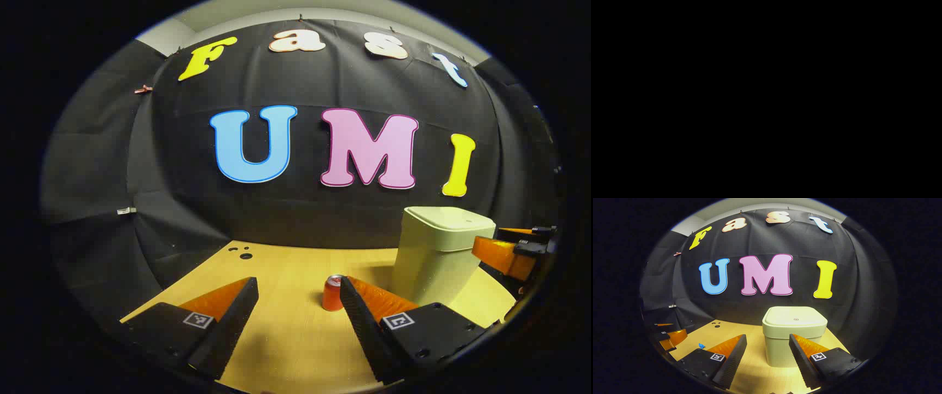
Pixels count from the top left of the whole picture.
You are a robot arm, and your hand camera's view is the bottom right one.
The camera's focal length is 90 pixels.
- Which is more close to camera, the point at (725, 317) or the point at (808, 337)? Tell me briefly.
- The point at (808, 337), I think.
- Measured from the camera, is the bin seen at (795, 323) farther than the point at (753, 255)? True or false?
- False.
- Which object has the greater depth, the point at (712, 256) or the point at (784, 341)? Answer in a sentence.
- It's the point at (712, 256).
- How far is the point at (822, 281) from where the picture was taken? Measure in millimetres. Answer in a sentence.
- It's roughly 481 millimetres from the lens.
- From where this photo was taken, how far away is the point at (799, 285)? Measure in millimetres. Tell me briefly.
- Around 524 millimetres.
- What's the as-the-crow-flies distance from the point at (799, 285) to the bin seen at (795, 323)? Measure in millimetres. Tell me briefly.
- About 383 millimetres apart.
